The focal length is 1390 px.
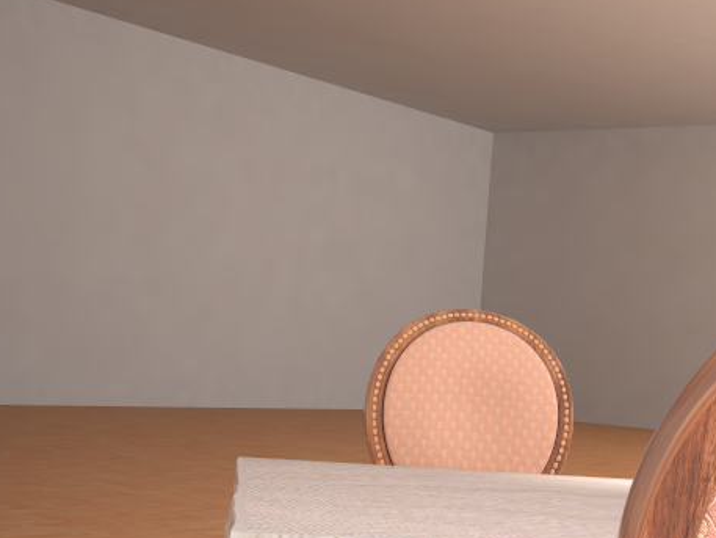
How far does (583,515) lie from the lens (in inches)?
60.5

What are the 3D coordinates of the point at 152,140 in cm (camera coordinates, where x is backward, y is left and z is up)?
(-1528, 217, 136)

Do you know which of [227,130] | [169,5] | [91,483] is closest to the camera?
[91,483]

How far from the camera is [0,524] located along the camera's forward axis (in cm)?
586

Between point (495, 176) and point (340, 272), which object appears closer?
point (340, 272)

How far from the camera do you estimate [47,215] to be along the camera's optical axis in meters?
14.3

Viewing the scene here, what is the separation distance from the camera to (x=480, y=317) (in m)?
2.58

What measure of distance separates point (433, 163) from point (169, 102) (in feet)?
15.3

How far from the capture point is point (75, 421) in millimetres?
12296

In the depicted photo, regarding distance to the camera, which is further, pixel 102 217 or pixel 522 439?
pixel 102 217

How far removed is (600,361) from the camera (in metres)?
18.5

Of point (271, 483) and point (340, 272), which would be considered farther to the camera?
point (340, 272)

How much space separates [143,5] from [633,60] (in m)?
4.98

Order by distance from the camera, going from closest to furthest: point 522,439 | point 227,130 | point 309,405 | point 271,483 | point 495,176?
point 271,483 → point 522,439 → point 227,130 → point 309,405 → point 495,176

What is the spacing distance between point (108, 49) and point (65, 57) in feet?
1.86

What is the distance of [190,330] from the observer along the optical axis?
15721mm

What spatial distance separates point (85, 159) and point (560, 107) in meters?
6.11

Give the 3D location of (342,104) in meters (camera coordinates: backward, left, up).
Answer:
(-17.55, 0.18, 2.04)

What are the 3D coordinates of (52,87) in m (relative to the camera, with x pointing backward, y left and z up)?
(-14.30, 2.99, 1.78)

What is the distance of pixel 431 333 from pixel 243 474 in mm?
845

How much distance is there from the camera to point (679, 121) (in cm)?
1772

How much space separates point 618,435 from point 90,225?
20.8 ft

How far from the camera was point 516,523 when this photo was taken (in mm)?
1428
